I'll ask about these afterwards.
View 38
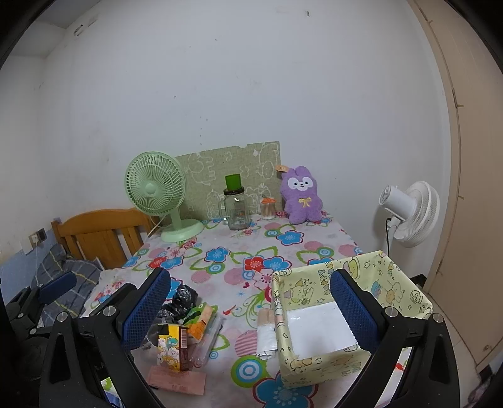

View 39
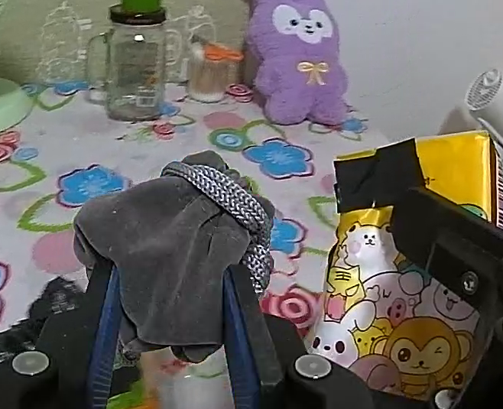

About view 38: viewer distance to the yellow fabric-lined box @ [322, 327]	0.255 m.
